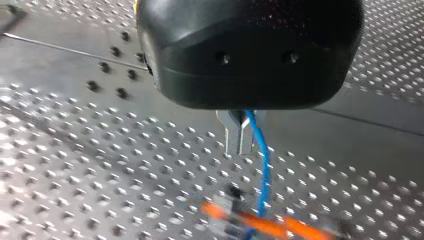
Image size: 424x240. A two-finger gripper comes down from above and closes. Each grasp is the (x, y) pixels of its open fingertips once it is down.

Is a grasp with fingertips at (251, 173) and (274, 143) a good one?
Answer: Yes

